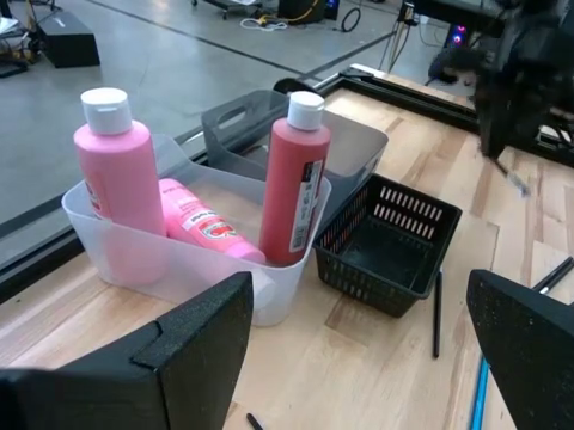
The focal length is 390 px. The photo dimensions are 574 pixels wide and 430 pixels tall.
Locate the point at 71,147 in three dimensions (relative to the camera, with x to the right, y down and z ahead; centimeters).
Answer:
(-114.2, -36.0, 217.9)

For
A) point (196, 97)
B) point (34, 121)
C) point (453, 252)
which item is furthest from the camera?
point (196, 97)

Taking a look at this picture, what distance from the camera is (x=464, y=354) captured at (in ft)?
1.065

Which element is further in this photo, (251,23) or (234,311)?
(251,23)

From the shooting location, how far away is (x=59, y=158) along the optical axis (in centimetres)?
209.6

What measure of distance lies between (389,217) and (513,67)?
209 mm

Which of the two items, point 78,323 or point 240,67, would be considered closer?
point 78,323

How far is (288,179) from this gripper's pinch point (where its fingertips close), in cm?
22.4

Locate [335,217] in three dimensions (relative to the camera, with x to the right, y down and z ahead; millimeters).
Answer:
(48, 3, 376)

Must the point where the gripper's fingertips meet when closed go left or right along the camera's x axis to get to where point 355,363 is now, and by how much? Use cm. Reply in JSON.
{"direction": "right", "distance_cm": 3.5}

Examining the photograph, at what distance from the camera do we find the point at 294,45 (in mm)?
3870

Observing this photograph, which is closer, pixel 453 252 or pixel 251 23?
pixel 453 252

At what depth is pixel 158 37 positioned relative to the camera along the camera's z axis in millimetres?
3595

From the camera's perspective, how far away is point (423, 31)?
4657 millimetres

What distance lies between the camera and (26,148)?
2.133 meters

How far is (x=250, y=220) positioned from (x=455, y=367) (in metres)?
0.253

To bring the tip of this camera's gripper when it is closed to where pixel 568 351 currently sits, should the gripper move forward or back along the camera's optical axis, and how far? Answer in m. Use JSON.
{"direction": "back", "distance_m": 0.045}

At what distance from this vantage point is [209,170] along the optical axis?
1.392 ft

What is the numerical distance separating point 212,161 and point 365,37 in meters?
4.582

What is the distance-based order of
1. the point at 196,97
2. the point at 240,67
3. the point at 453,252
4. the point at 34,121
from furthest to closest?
the point at 240,67
the point at 196,97
the point at 34,121
the point at 453,252

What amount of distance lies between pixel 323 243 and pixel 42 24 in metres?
3.398

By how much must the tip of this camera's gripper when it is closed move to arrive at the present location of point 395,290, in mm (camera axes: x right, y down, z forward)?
(71, 44, 213)

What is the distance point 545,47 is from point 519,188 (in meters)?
0.274

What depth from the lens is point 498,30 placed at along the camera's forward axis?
1.010 metres

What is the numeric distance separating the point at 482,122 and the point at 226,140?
307mm

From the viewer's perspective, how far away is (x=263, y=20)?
4334mm

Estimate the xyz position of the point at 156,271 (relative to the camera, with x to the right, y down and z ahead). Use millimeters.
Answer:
(-105, 46, 326)
